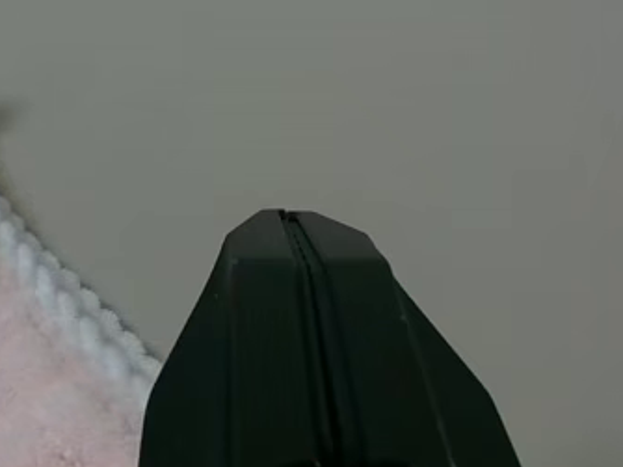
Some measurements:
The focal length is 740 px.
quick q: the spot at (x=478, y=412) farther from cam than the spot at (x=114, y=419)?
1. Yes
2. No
2
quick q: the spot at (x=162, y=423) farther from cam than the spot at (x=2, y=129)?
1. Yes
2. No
2
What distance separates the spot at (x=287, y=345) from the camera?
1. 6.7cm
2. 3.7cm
1
